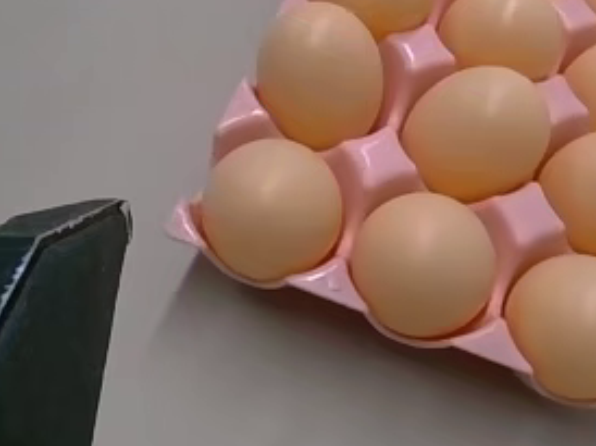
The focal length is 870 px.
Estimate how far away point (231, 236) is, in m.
0.219
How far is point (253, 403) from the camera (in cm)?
22.5
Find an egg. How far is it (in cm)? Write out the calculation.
Pixel: (425, 253)
Endpoints: (391, 200), (455, 329)
Size in pixels = sqrt((455 - 391)^2 + (329 - 200)^2) = 144 px
Real size: about 3.7 cm
Depth = focal length * real size / size in pixels = 870 * 3.7 / 144 = 22.4 cm
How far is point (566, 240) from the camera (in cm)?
24.7
